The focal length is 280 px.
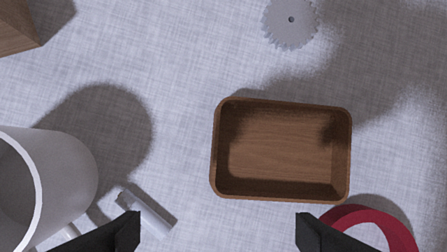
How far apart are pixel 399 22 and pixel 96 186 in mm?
327

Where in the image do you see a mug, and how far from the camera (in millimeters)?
(54, 182), 159 millimeters

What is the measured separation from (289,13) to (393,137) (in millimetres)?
156

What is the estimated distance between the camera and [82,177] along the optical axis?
199mm

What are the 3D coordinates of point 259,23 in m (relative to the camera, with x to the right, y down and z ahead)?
(0.034, -0.096, 0.260)

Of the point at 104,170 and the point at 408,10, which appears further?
the point at 408,10

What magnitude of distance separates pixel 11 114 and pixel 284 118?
23.3 centimetres

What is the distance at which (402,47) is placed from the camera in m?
0.28

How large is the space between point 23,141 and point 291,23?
223mm

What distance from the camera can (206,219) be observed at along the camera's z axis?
0.24 meters

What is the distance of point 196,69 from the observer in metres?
0.25

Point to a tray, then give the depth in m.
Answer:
[281, 151], 0.252 m

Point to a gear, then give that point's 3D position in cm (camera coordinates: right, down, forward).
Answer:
(288, 23), at (5.9, -9.3, 25.1)

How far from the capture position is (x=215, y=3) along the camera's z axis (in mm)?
257

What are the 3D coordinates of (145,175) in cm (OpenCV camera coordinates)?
(-6.7, 4.2, 23.9)

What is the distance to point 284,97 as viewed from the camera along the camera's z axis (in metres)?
0.26

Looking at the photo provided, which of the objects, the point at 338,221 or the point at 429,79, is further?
the point at 429,79

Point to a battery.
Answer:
[147,213]

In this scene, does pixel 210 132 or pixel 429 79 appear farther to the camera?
pixel 429 79

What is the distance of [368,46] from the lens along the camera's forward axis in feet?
0.90

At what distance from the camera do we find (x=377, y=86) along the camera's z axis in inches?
10.68
